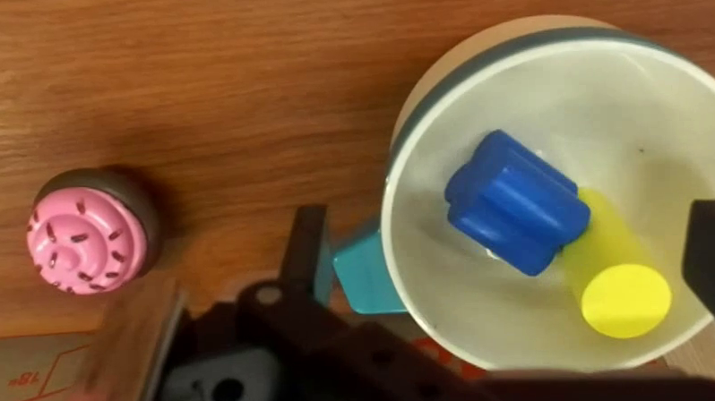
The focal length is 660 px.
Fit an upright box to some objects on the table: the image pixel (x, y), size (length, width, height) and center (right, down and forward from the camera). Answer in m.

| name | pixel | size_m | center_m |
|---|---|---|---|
| pink toy cupcake | [90, 231] | [0.042, 0.039, 0.050] | [-0.096, 0.005, 0.260] |

